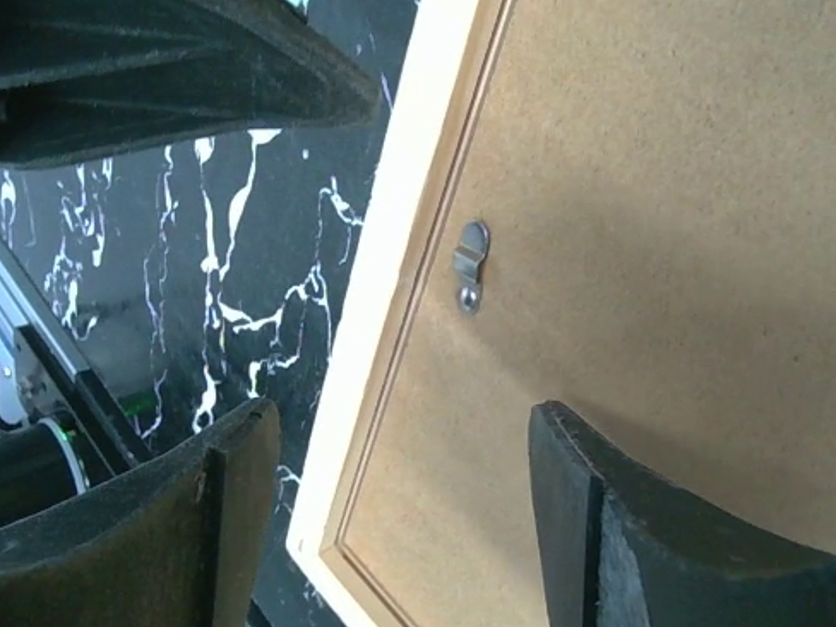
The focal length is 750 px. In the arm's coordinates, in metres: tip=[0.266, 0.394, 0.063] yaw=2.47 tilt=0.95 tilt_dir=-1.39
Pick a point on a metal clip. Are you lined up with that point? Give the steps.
Metal clip: at (470, 266)
Spot straight below the gripper: (506, 373)
Error right in the image ≈ -0.009 m
Error up in the image ≈ 0.025 m
Image right, in the arm's axes = (cos(yaw), sin(yaw)) = (cos(2.47), sin(2.47)) = (-0.783, 0.622)
Image up, in the arm's axes = (-sin(yaw), cos(yaw)) = (-0.622, -0.783)
Move = error right · image right + error up · image up = -0.009 · (-0.783, 0.622) + 0.025 · (-0.622, -0.783) = (-0.009, -0.025) m
Target = tip + move = (0.266, 0.394) + (-0.009, -0.025) = (0.257, 0.369) m
Length of the move = √((-0.009)² + (-0.025)²) = 0.027 m
Lined up (within 0.02 m)? 0.027 ≥ 0.02, so no
